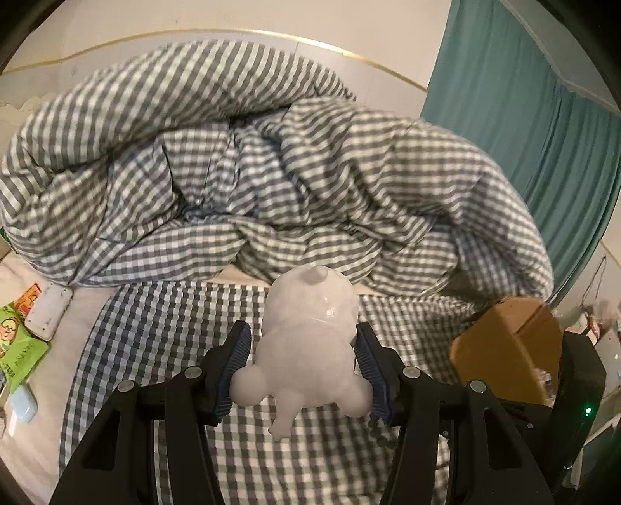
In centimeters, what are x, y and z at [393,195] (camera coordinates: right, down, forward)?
(14.6, -11.2, 34.7)

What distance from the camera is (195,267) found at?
34.9cm

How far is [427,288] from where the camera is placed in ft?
1.436

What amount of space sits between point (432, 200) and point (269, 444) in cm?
40.0

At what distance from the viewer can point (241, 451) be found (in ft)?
0.638

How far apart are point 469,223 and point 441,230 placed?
6.5 centimetres

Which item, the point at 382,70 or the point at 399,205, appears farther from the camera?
the point at 382,70

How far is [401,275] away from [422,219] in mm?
118

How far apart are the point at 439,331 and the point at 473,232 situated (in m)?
0.202

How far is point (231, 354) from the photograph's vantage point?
0.088 m

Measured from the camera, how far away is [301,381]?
0.081 m

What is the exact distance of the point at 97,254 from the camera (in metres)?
0.258

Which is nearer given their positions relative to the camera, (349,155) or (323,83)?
(349,155)

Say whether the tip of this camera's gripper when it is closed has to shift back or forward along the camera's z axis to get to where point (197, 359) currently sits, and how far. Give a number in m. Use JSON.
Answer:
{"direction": "forward", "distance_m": 0.141}

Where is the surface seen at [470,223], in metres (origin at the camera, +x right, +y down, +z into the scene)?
(0.308, -0.077, 0.352)

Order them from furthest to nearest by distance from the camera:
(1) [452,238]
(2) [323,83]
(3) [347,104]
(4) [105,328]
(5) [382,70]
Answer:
(5) [382,70] → (1) [452,238] → (2) [323,83] → (3) [347,104] → (4) [105,328]

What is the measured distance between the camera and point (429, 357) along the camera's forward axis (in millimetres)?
350

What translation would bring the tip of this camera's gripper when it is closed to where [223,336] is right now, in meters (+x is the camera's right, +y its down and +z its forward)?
(-0.106, 0.062, 0.178)

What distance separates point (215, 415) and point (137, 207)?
0.324 m

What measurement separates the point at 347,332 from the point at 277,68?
36.6 centimetres

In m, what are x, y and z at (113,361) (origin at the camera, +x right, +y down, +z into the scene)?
(-0.240, 0.122, 0.217)

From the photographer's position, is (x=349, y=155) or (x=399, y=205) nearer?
(x=349, y=155)

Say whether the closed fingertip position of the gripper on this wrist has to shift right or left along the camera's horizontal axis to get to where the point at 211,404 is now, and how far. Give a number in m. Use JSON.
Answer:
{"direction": "left", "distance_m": 0.029}

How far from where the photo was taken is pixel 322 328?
91 mm

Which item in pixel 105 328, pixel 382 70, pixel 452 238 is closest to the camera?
pixel 105 328

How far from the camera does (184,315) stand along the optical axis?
31.4cm

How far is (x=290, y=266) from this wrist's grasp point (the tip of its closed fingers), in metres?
0.246
